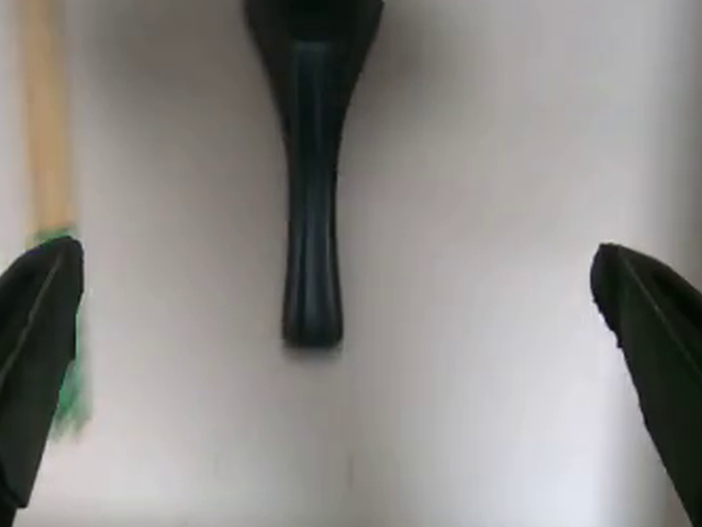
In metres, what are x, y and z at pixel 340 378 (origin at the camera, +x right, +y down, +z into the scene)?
(-0.004, 0.043, 0.256)

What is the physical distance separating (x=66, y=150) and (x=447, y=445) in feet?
0.584

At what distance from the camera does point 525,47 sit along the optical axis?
249 millimetres

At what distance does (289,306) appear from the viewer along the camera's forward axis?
24.3 cm

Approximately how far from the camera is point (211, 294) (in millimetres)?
253

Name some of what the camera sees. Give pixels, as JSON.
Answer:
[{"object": "spoon", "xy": [308, 133]}]

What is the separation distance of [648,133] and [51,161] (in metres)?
0.212

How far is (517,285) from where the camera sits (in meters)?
0.255

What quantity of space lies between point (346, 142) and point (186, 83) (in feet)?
0.199

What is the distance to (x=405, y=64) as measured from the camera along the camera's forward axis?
0.248 m

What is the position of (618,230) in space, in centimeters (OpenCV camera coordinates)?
(9.3, -1.1, 25.2)

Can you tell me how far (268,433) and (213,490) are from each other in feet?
0.101

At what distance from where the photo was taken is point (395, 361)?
0.256 metres

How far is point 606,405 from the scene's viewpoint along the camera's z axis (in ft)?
0.846

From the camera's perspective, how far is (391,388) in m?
0.257
